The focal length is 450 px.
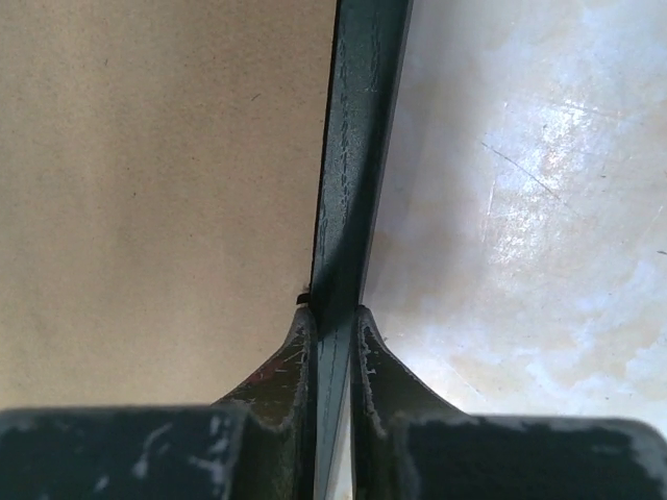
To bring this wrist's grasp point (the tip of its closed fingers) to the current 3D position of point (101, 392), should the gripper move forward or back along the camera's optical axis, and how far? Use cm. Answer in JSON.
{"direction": "forward", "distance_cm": 5.1}

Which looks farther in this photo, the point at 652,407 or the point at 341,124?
the point at 652,407

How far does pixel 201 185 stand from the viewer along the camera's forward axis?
138mm

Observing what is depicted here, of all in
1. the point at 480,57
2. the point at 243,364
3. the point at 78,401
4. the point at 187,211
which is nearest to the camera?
the point at 480,57

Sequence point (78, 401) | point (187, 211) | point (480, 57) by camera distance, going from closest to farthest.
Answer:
point (480, 57) → point (187, 211) → point (78, 401)

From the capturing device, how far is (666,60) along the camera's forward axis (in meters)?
0.10

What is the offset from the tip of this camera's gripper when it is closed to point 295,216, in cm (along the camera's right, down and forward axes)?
(-1.3, -3.2, -1.3)

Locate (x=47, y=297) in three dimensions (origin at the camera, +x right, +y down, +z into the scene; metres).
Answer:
(-0.111, 0.018, 0.178)

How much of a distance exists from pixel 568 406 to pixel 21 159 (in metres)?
0.20

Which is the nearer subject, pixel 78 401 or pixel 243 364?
pixel 243 364

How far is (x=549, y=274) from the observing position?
134 millimetres

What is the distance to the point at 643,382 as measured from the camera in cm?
14.4

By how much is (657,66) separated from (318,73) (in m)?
0.08

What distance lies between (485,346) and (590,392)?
40mm

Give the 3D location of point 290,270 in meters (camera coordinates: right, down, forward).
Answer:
(-0.014, 0.007, 0.146)

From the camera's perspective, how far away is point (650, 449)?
3.1 centimetres

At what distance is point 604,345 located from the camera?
0.14m

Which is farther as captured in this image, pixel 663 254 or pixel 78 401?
pixel 78 401

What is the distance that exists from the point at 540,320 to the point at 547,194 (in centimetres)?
4.3

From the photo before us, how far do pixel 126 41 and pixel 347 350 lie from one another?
0.11m

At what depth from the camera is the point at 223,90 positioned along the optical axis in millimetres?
123

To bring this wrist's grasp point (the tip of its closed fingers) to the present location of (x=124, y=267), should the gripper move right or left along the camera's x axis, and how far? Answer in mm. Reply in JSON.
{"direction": "left", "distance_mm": 75}

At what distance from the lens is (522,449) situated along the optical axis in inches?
1.23

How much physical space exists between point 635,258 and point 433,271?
5.8 centimetres

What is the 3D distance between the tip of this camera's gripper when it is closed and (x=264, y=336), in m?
0.03

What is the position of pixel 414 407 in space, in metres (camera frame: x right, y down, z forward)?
(0.013, 0.026, 0.073)

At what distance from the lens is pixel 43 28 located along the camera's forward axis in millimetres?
126
